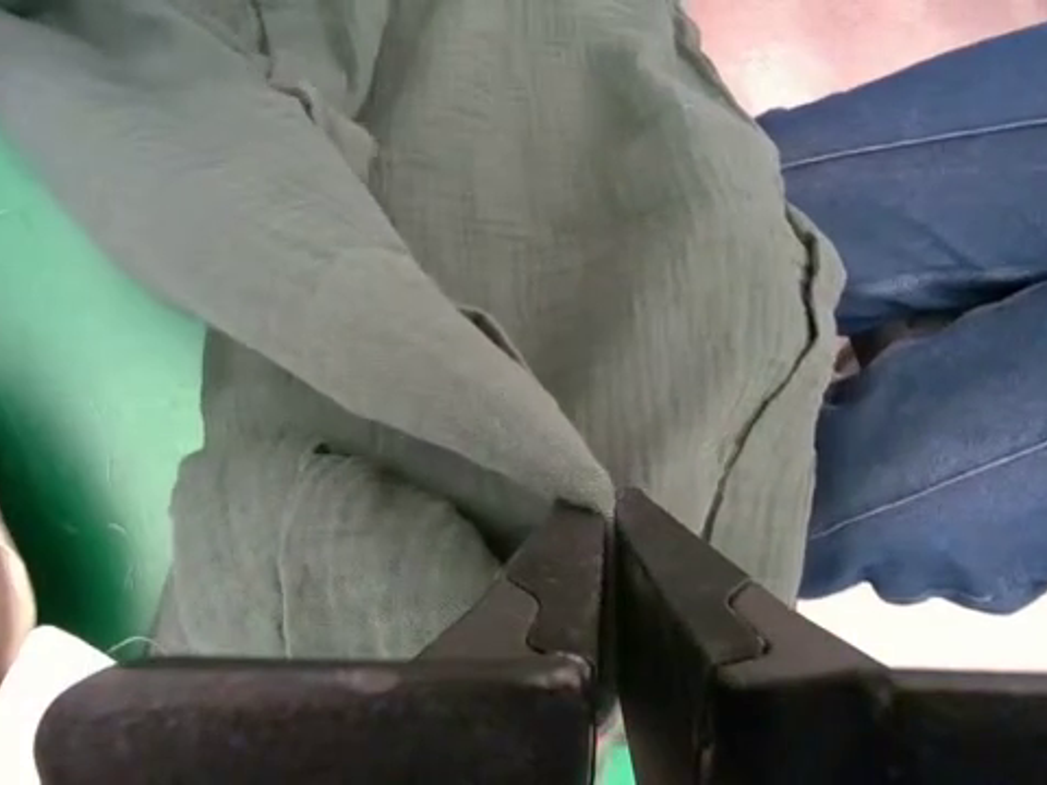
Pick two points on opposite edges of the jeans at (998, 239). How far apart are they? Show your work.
True span ≈ 39.8 cm
Endpoints: (981, 44), (1030, 600)
Apparent span = √((1030 − 981)² + (600 − 44)²) = 558 px
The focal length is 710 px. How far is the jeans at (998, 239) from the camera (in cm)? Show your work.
Distance from the camera = focal length × true span / apparent span = 710 × 39.8 / 558 = 50.6 cm
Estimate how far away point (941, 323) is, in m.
0.530
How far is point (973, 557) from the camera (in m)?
0.442
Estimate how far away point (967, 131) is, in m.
0.486
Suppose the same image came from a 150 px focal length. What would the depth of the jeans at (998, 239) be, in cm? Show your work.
Distance from the camera = focal length × true span / apparent span = 150 × 39.8 / 558 = 10.7 cm
